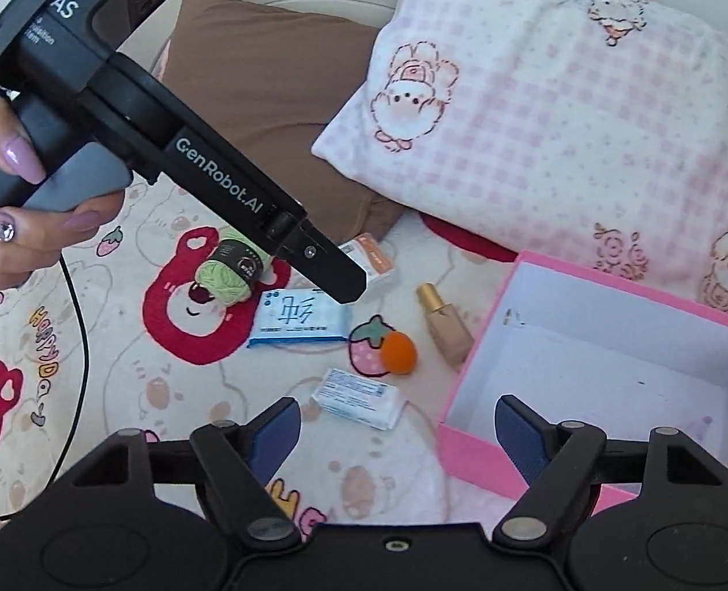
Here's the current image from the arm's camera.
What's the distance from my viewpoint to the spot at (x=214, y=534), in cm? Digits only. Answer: 5.4
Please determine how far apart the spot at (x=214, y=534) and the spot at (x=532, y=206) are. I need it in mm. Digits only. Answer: 516
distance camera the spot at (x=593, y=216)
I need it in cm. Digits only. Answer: 46.2
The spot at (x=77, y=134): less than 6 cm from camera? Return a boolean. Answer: false
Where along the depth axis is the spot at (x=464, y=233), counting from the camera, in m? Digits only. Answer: 0.585
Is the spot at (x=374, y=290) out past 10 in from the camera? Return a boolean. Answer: true
